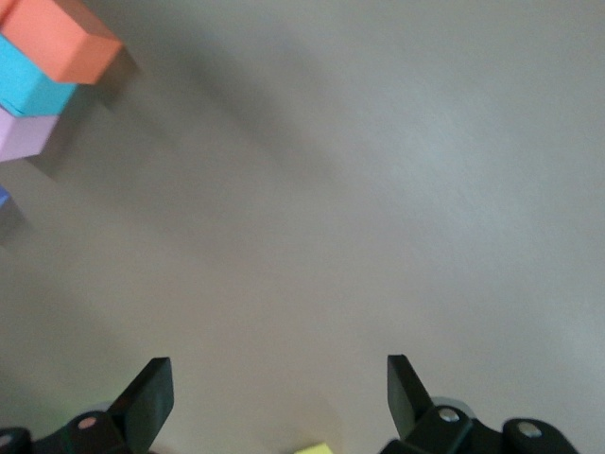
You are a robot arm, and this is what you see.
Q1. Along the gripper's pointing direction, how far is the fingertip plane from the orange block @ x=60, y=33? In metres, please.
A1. 0.204 metres

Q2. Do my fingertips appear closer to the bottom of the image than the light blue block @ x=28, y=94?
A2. Yes

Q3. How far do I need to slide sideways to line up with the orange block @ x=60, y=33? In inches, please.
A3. 8.5 inches to the left

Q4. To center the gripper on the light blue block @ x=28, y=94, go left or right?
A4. Left

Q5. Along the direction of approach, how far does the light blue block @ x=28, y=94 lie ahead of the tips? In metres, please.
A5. 0.223 metres

